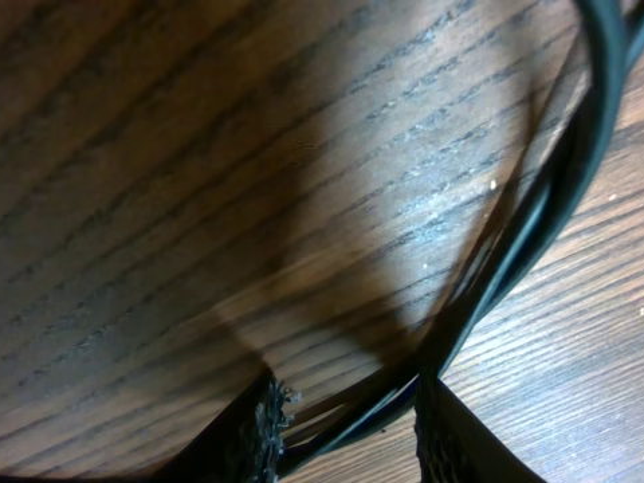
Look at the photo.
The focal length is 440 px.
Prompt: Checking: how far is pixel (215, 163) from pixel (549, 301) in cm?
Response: 7.7 centimeters

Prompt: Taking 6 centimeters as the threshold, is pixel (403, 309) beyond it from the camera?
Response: yes

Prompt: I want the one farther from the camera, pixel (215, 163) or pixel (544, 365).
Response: pixel (544, 365)

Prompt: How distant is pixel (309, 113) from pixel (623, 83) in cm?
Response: 4.9 centimeters

